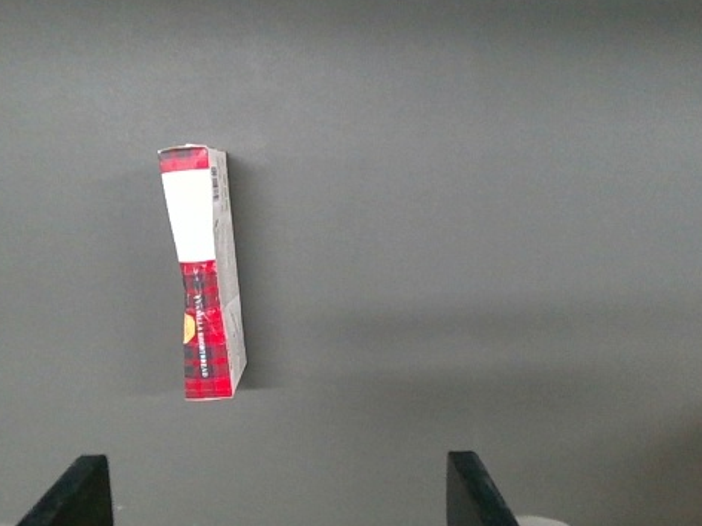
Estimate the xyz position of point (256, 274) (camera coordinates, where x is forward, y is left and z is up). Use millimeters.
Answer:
(531, 88, -10)

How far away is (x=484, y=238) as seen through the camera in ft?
1.761

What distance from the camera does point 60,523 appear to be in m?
0.110

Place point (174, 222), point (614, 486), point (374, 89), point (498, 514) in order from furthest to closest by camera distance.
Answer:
point (614, 486) > point (374, 89) > point (174, 222) > point (498, 514)

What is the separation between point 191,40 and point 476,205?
29.0 cm

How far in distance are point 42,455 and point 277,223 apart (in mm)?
333

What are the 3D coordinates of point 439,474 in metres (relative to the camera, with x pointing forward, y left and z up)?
(0.610, -0.093, -0.224)

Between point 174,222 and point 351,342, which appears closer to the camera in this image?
point 174,222

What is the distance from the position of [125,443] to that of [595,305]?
47.4 cm

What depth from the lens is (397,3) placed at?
0.496 m

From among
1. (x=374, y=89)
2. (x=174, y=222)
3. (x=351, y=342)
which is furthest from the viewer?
(x=351, y=342)

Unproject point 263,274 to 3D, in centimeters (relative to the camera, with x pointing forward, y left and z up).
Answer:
(53.1, 8.1, -1.0)

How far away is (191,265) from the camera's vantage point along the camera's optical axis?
1.512 feet

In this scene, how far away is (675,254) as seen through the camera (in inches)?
21.68

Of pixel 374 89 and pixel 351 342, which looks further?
pixel 351 342

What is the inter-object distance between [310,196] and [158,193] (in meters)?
0.141

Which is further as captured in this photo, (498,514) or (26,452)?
(26,452)

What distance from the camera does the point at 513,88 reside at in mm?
515

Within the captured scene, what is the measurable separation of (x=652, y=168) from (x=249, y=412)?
0.436 metres

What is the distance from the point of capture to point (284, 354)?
546mm

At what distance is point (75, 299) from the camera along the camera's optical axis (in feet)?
1.719

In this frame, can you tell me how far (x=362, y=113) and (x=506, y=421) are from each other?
32.7 centimetres

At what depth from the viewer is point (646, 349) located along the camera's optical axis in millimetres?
566
